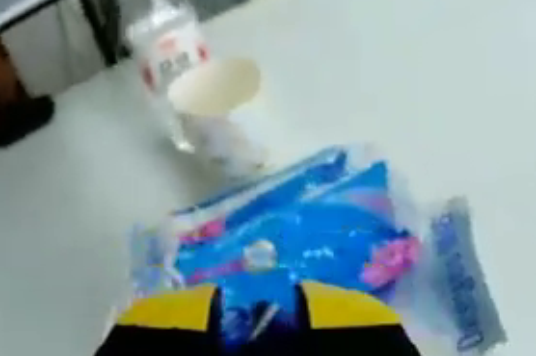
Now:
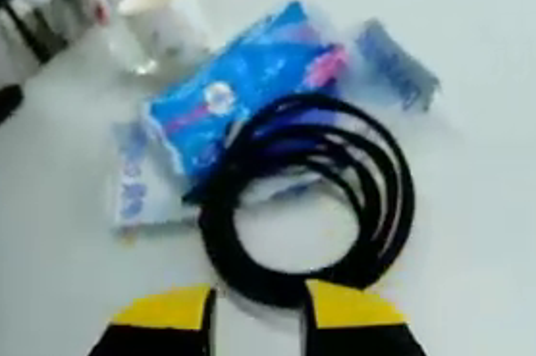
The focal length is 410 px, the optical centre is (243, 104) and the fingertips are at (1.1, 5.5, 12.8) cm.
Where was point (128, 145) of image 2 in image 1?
[141, 269]
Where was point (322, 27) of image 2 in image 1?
[401, 204]
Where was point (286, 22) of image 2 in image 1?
[361, 183]
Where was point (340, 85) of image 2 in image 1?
[400, 288]
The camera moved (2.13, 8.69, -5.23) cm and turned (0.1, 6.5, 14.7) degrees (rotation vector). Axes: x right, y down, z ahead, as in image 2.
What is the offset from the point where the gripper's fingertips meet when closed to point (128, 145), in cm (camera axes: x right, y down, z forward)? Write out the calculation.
Same point in image 1: (141, 269)
Lens distortion: too large to triangulate
Estimated depth ≈ 27.7 cm
Right of the camera ≈ -8.1 cm
Down from the camera ≈ 2.9 cm
From the fingertips = (right, down, depth) − fingertips = (-8.1, 2.9, 27.7) − (1.1, 5.5, 12.8) = (-9.2, -2.6, 14.9) cm
If I closed now, would that point be between the fingertips? no
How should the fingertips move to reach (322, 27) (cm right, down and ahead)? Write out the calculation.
Same point in image 1: (401, 204)
Lens distortion: large, but it mostly cancels out here
Without the rotation = (401, 204) rotated by (-0.1, -6.5, -14.7) degrees = (369, 165)
Disparity in y = 165 − 27 = 138 px
Pixels from centre = 165 − 104 = 61 px
Depth = (focal length × move down − pixels from centre × move ahead) / disparity = (410 × 8.69 − 61 × (-5.23)) / 138 = (3562.9 − (-319.03)) / 138 = 3881.93 / 138 = 28.1 cm
Right of the camera ≈ 5.6 cm
Down from the camera ≈ -5.4 cm
From the fingertips = (right, down, depth) − fingertips = (5.6, -5.4, 28.1) − (1.1, 5.5, 12.8) = (4.5, -10.9, 15.3) cm
If I closed now, would that point be between the fingertips? no
